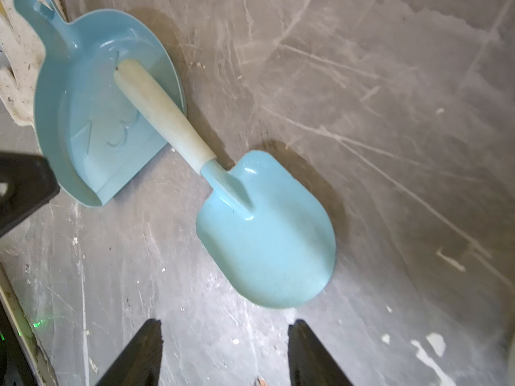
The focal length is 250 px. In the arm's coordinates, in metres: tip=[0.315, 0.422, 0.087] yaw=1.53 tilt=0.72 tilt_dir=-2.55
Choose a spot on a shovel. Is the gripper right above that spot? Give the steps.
Shovel: at (264, 229)
Where the gripper would land: (273, 287)
Gap right in the picture ≈ -0.006 m
Gap up in the picture ≈ 0.034 m
Picture right, in the arm's axes = (cos(yaw), sin(yaw)) = (cos(1.53), sin(1.53)) = (0.041, 0.999)
Picture up, in the arm's axes = (-sin(yaw), cos(yaw)) = (-0.999, 0.041)
Move = gap right * picture right + gap up * picture up = -0.006 * (0.041, 0.999) + 0.034 * (-0.999, 0.041) = (-0.034, -0.005) m
New position = tip + move = (0.315, 0.422) + (-0.034, -0.005) = (0.281, 0.417) m
Length of the move = sqrt((-0.034)^2 + (-0.005)^2) = 0.034 m
Lined up (within 0.02 m)? 0.034 >= 0.02, so no
